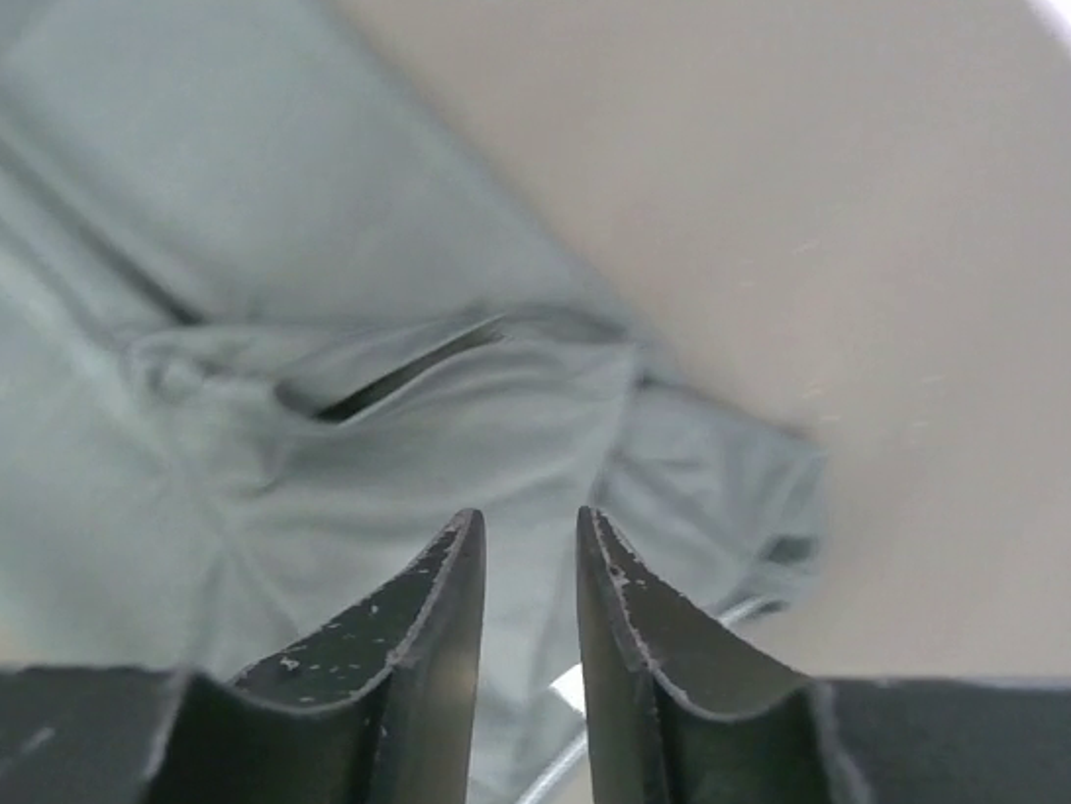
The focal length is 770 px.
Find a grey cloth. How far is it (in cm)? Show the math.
Pixel: (246, 330)
Opposite edges: (23, 635), (465, 151)
Apparent size = sqrt((465 - 23)^2 + (635 - 151)^2) = 655 px
Physical size: about 21.6 cm
Distance from the camera = focal length * physical size / apparent size = 770 * 21.6 / 655 = 25.4 cm
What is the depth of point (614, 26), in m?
0.27
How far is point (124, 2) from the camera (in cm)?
23.9
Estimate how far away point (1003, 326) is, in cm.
31.6
